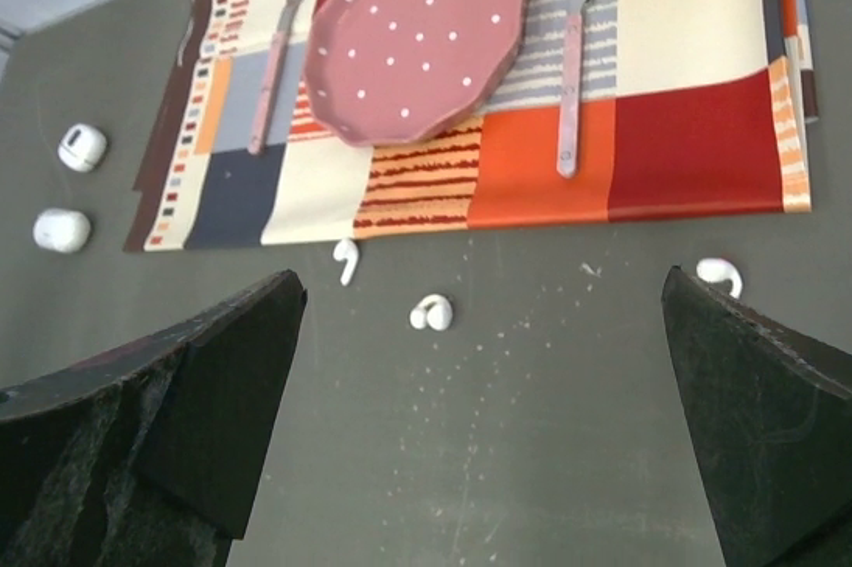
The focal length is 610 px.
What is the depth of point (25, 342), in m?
0.571
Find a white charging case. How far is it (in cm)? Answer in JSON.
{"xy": [84, 145], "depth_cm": 60.1}
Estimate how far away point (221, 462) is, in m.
0.105
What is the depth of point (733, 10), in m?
0.361
